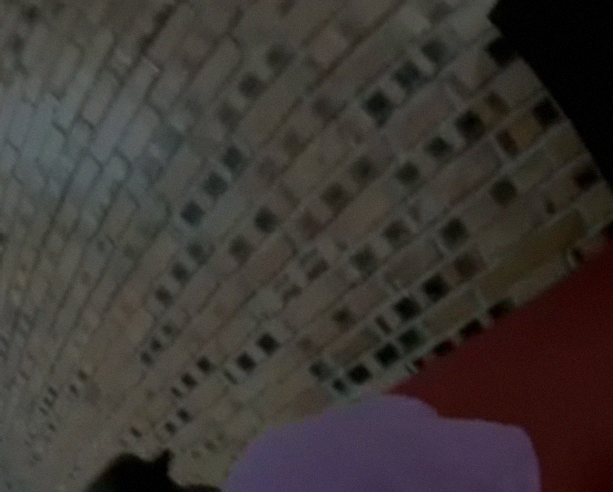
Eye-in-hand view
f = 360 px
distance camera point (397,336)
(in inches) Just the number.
27.8
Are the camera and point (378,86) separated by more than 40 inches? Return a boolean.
false
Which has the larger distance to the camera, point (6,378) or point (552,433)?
point (6,378)
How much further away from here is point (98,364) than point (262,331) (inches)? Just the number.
4.6
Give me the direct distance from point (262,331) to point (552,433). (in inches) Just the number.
24.1
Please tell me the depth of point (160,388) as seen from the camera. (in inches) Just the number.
33.7
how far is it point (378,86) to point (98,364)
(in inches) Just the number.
37.7
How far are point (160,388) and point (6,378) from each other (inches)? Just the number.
29.3
